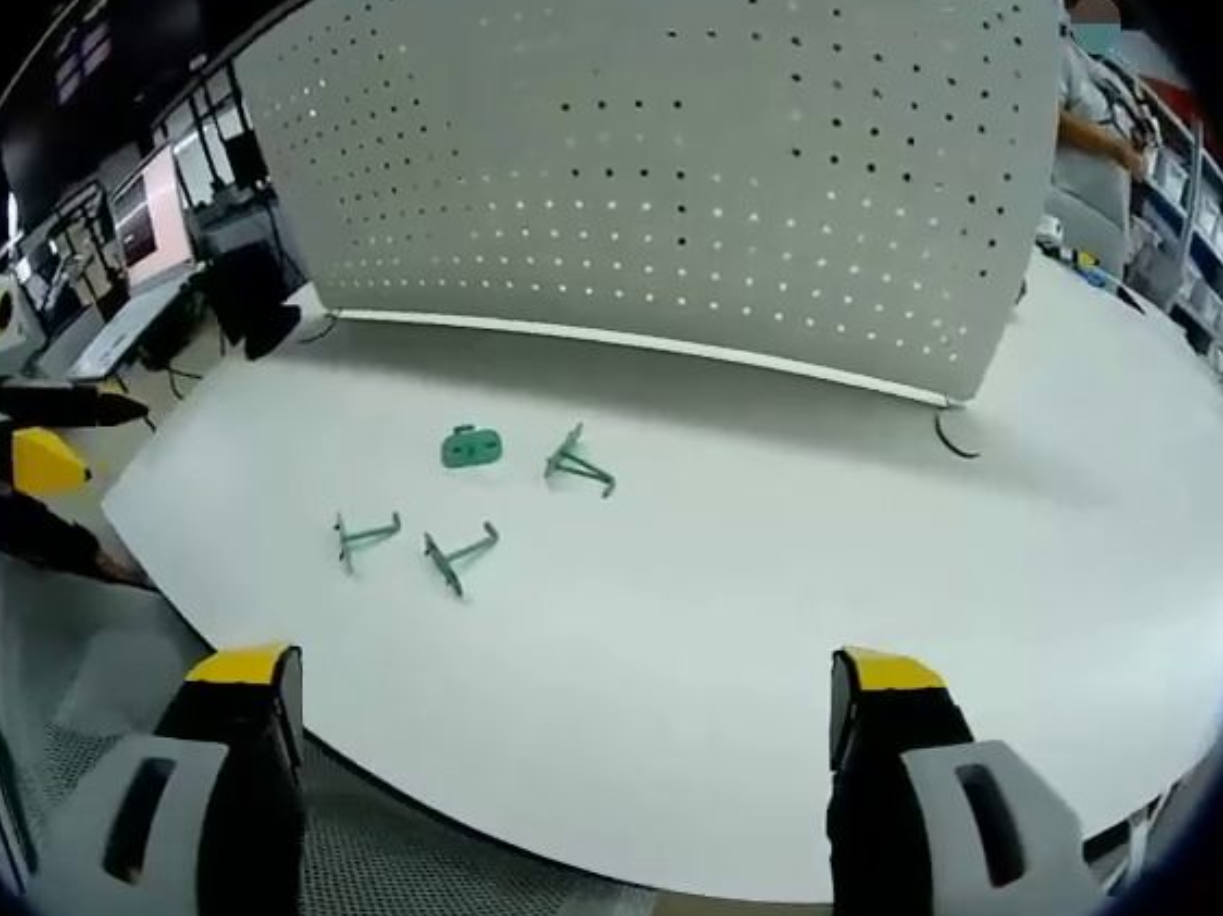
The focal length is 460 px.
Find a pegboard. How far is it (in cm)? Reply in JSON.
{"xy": [756, 127], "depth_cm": 22.2}
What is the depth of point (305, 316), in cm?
55.6
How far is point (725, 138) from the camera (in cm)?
23.6
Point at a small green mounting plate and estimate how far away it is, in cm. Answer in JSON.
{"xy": [471, 447], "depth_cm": 32.4}
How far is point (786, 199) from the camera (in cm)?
24.9
